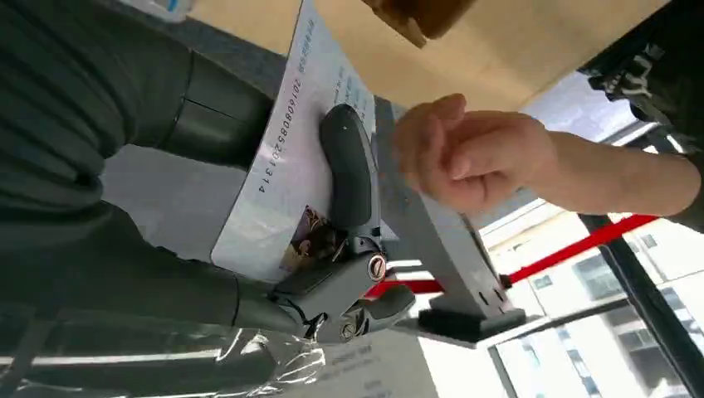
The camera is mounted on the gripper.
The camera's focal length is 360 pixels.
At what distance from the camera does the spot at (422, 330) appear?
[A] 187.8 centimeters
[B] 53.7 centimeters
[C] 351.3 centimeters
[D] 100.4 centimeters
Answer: [D] 100.4 centimeters
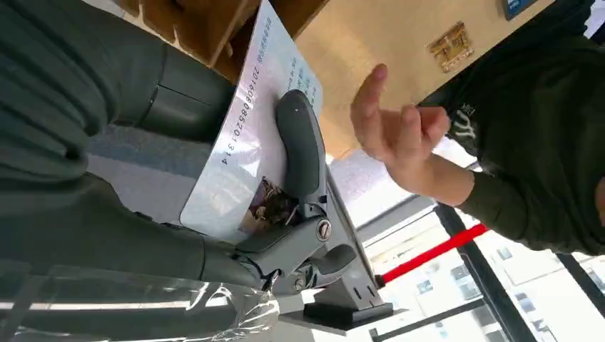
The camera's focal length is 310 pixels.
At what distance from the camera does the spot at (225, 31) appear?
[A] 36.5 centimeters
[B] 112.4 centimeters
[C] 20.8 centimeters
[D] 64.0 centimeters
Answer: [C] 20.8 centimeters
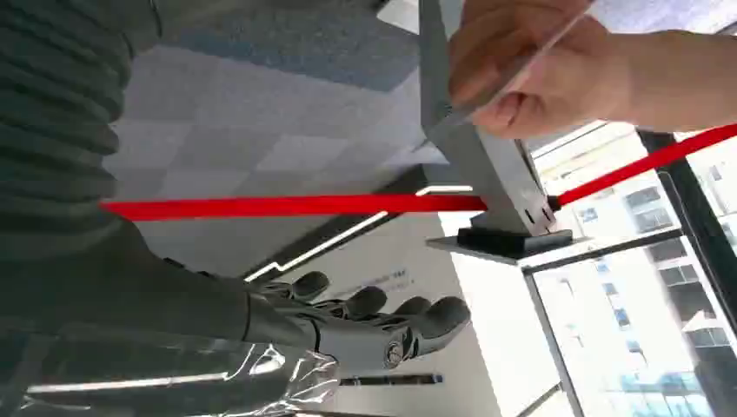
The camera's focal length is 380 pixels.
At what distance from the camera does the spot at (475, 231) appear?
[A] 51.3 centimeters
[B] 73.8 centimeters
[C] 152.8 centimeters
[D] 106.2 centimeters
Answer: [D] 106.2 centimeters
